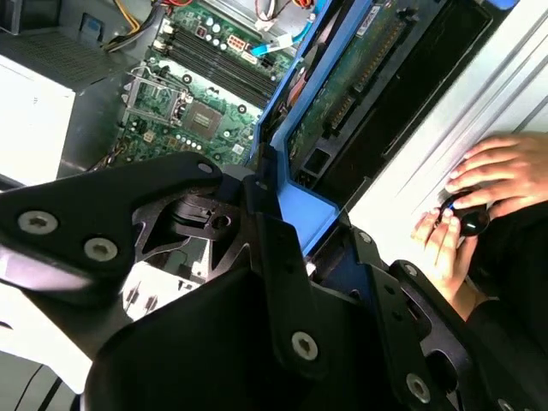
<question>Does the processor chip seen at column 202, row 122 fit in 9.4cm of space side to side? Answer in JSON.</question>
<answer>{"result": true}</answer>
